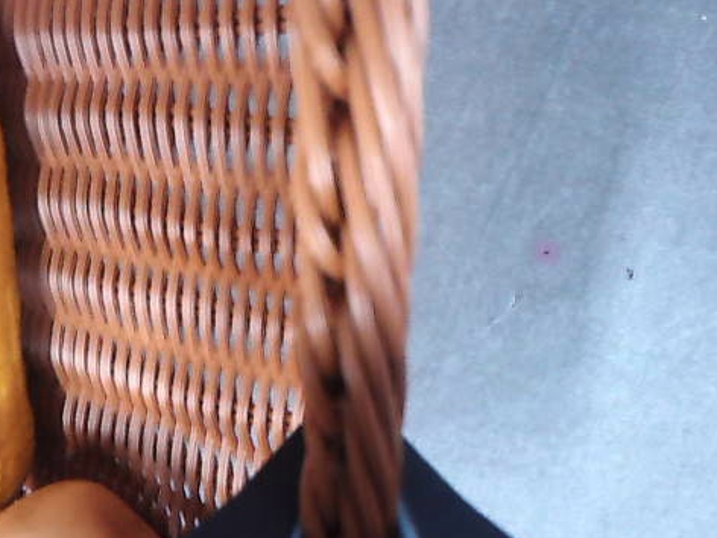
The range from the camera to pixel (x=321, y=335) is 9.0 centimeters.
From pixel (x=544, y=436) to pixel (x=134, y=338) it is 20.5 centimeters.
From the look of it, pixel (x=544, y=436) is 31.4 centimeters from the camera.
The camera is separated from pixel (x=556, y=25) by 30.4 centimeters.
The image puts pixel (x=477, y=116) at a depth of 30.8 centimeters.
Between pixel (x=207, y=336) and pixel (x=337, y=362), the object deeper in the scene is pixel (x=207, y=336).
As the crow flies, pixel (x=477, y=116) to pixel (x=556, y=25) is 5.0 centimeters.
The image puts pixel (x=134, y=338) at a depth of 18.2 centimeters.
